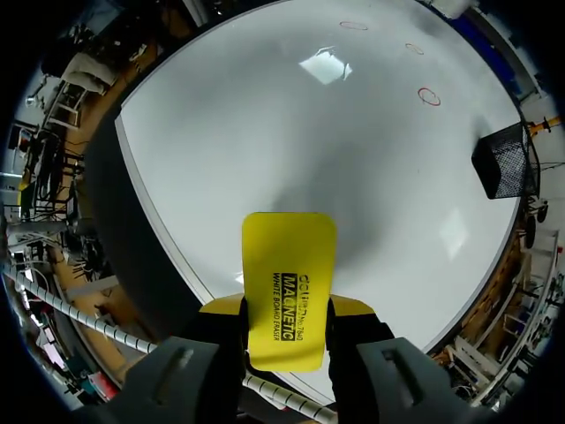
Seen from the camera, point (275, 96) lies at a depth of 16.1 cm.
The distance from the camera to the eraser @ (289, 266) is 8.9 cm.
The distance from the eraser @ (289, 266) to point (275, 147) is 11.2 cm.
